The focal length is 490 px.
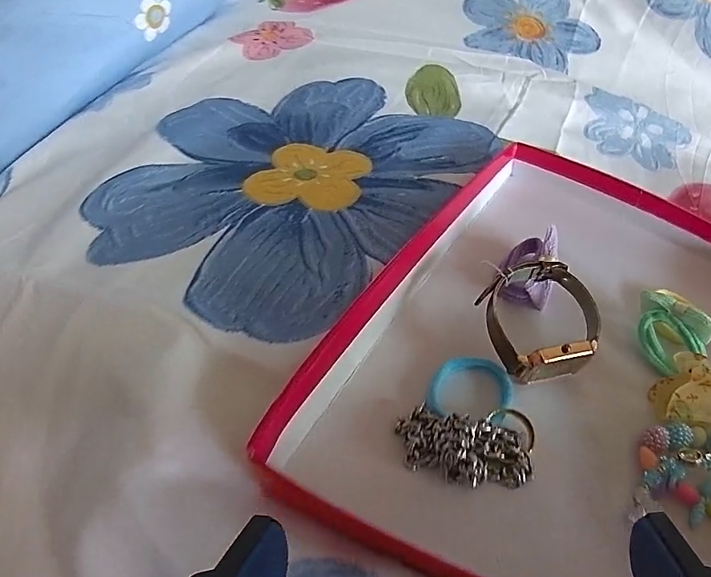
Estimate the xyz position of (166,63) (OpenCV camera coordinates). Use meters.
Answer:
(-0.196, -0.229, 0.432)

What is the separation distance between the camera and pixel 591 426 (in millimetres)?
191

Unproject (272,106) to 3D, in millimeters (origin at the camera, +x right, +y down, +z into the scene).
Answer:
(-73, -151, 386)

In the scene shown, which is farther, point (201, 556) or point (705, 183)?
point (705, 183)

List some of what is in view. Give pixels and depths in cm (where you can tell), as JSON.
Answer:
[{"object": "gold watch", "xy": [551, 338]}, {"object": "shallow red tray", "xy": [322, 362], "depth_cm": 19.2}, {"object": "beaded bracelet", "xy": [698, 478]}, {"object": "silver chain", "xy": [463, 450]}, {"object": "blue hair tie", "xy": [469, 384]}, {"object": "yellow clip", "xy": [689, 390], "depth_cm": 18.0}]

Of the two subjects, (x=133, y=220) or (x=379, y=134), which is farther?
(x=379, y=134)

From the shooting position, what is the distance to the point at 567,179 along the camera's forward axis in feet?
1.079

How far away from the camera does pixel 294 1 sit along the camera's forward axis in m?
0.508

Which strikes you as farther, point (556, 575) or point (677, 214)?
point (677, 214)

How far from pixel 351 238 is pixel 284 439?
132 mm

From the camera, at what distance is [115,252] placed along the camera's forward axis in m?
0.265

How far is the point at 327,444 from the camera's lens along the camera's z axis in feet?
0.612

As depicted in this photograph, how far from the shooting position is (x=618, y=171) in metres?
0.376

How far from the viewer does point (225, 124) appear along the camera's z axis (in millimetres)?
364

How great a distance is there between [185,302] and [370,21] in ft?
1.282

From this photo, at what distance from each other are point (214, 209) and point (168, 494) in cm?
18.5

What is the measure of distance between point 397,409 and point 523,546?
0.248 feet

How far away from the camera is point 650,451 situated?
0.173 metres
